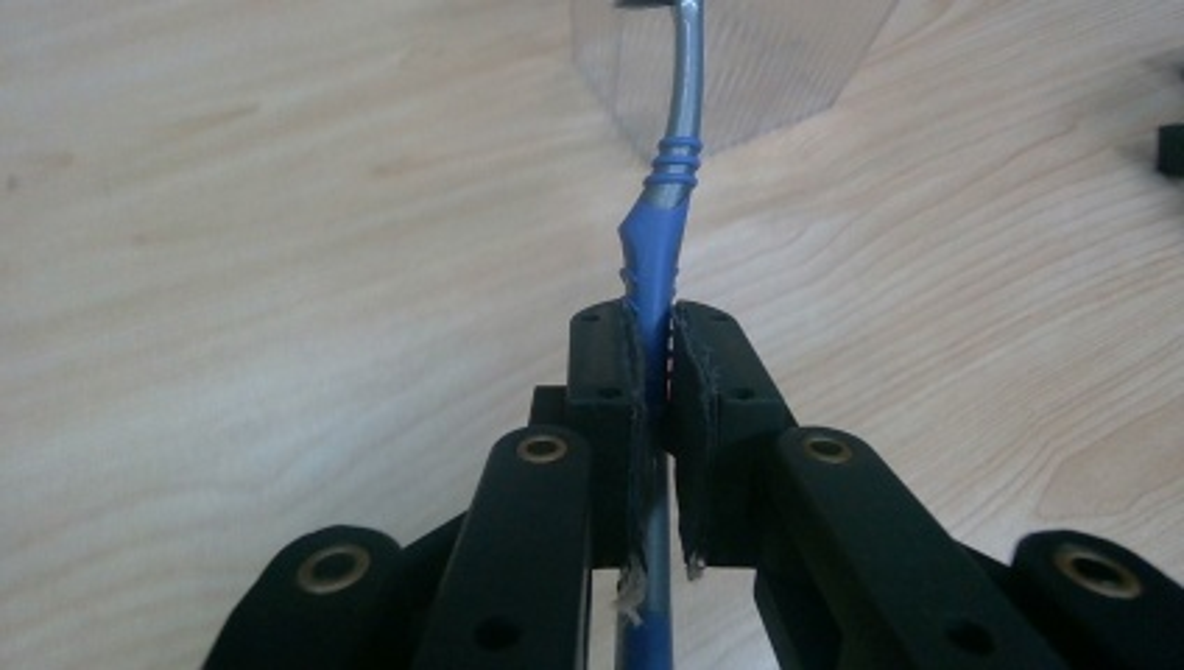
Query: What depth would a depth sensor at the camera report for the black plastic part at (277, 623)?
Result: 6.1 cm.
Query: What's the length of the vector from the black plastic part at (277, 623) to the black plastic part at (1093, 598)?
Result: 8.4 cm.
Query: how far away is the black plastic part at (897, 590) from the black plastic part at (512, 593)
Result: 4.0 cm.
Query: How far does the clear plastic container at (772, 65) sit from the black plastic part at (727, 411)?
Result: 18.3 cm.
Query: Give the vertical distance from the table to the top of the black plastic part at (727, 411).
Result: 11.3 cm.
